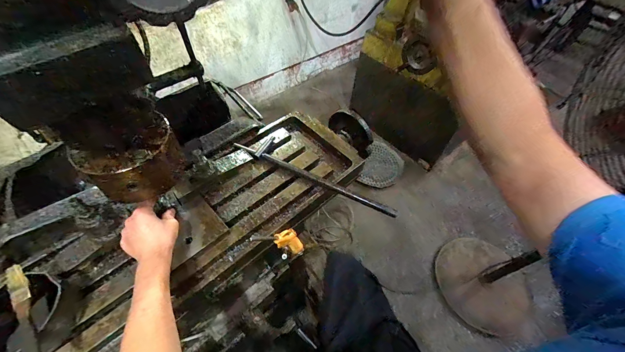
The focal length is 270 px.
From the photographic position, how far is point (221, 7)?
1.466 m

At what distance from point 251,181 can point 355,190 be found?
1.120 meters

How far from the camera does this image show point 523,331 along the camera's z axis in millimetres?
1145

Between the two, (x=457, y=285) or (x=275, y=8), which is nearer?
(x=457, y=285)

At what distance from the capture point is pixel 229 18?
1.527 metres

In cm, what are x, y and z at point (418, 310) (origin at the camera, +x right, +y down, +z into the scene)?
(50.5, 64.1, 129.5)

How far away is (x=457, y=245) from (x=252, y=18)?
68.85 inches

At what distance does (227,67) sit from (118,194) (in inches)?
58.63

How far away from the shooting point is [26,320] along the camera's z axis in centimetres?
35.9

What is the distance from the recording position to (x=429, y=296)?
1.321m

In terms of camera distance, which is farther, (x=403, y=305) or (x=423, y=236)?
(x=423, y=236)

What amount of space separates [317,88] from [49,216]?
6.658ft

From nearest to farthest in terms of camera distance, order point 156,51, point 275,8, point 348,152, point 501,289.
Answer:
1. point 348,152
2. point 501,289
3. point 156,51
4. point 275,8

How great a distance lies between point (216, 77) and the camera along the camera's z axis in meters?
1.632

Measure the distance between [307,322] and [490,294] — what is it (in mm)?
1053

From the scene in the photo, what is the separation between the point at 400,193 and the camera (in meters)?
1.662

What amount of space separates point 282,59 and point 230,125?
1.493m

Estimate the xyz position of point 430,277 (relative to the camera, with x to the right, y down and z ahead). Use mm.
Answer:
(593, 512, 1369)

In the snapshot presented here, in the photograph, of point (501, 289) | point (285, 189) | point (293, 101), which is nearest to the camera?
point (285, 189)

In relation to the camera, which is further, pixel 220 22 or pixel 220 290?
pixel 220 22

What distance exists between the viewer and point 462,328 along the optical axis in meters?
1.247

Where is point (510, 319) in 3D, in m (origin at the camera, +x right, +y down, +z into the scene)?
(0.858, 0.623, 1.177)

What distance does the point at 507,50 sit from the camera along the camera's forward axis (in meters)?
0.260
